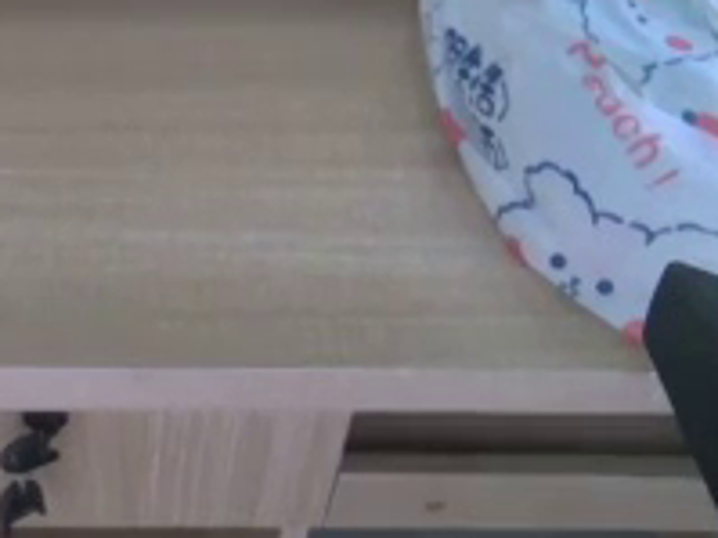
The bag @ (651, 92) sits 0.490 m from the camera.
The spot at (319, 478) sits 0.551 m from the camera.
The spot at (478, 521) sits 0.588 m from the camera.
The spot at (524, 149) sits 0.524 m from the camera.
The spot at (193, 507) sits 0.553 m from the camera.
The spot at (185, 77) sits 0.593 m from the camera.
